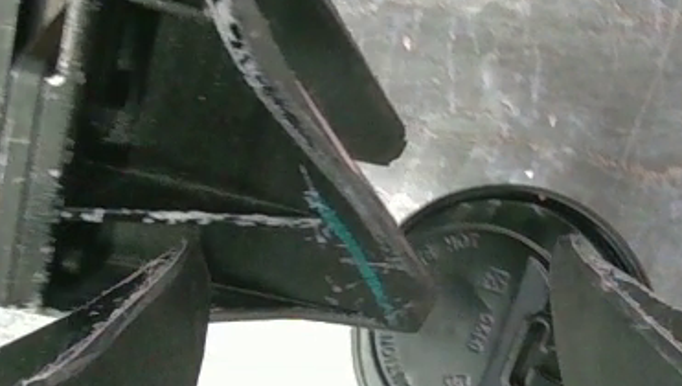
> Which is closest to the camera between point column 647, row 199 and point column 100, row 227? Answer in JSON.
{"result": "point column 100, row 227"}
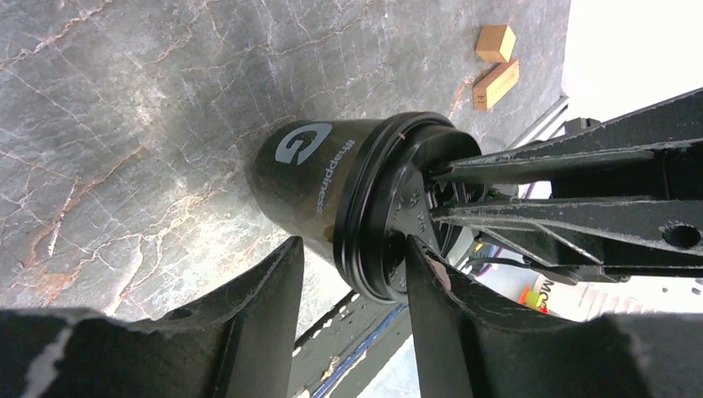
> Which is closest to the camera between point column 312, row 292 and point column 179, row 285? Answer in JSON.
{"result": "point column 179, row 285"}
